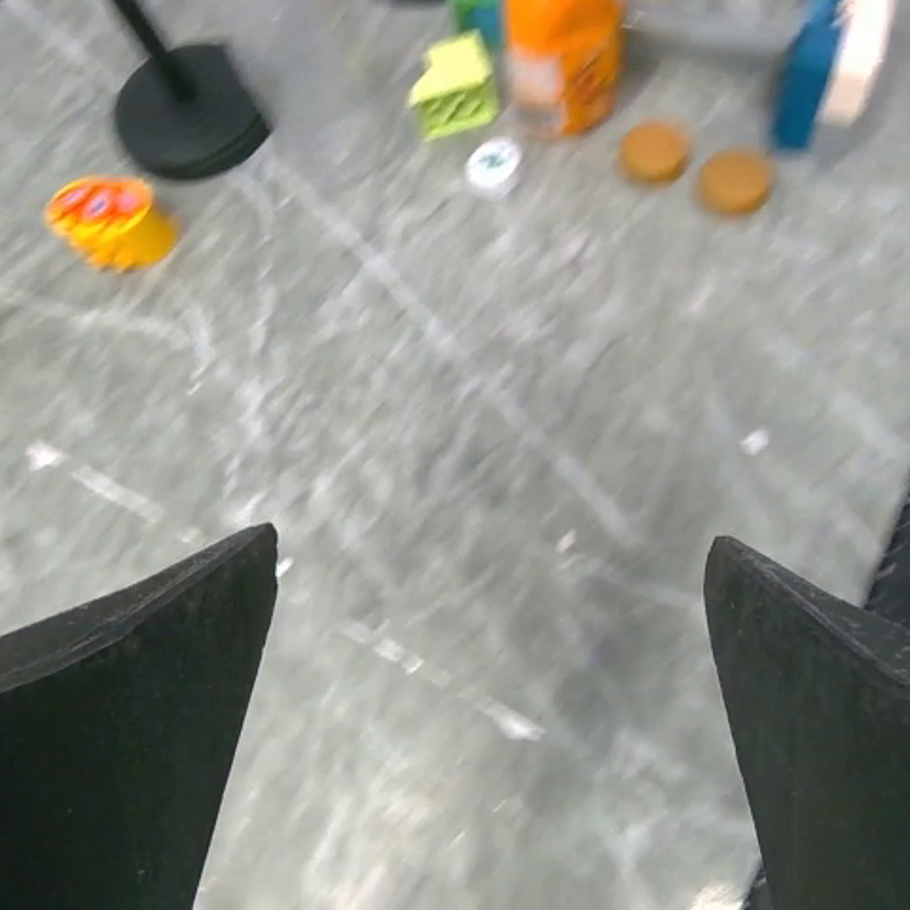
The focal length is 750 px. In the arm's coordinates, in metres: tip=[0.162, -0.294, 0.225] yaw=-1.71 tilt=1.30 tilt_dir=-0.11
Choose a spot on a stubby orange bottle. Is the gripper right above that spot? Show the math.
Stubby orange bottle: at (564, 42)
Spot straight below the gripper: (548, 681)
Error right in the picture ~ 0.013 m
Error up in the picture ~ 0.314 m
Picture right, in the arm's axes = (cos(yaw), sin(yaw)) = (cos(-1.71), sin(-1.71)) = (-0.139, -0.990)
Picture up, in the arm's axes = (-sin(yaw), cos(yaw)) = (0.990, -0.139)
Move = error right * picture right + error up * picture up = 0.013 * (-0.139, -0.990) + 0.314 * (0.990, -0.139) = (0.309, -0.057) m
Goal = tip + move = (0.162, -0.294) + (0.309, -0.057) = (0.471, -0.351) m
Distance to move = sqrt(0.309**2 + (-0.057)**2) = 0.314 m
Lined up (within 0.02 m)? 0.314 >= 0.02, so no
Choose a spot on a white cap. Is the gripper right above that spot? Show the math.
White cap: at (491, 169)
Spot straight below the gripper: (548, 681)
Error right in the picture ~ -0.032 m
Error up in the picture ~ 0.287 m
Picture right, in the arm's axes = (cos(yaw), sin(yaw)) = (cos(-1.71), sin(-1.71)) = (-0.139, -0.990)
Picture up, in the arm's axes = (-sin(yaw), cos(yaw)) = (0.990, -0.139)
Move = error right * picture right + error up * picture up = -0.032 * (-0.139, -0.990) + 0.287 * (0.990, -0.139) = (0.289, -0.008) m
Goal = tip + move = (0.162, -0.294) + (0.289, -0.008) = (0.451, -0.302) m
Distance to move = sqrt(0.289**2 + (-0.008)**2) = 0.289 m
Lined up (within 0.02 m)? 0.289 >= 0.02, so no
